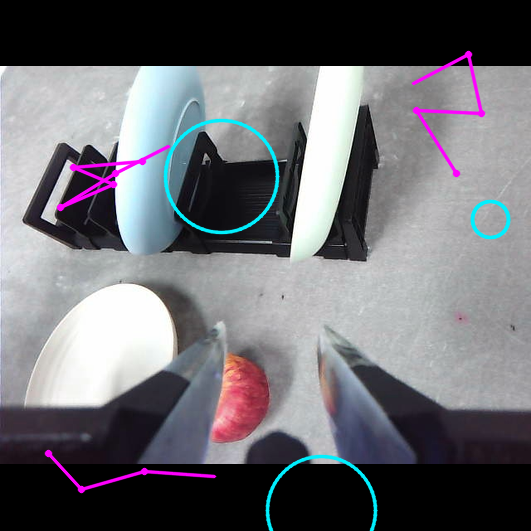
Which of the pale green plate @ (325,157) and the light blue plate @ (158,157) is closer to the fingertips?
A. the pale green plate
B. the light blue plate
A.
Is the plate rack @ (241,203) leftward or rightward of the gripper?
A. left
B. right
A.
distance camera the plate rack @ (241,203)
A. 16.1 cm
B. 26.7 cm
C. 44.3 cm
C.
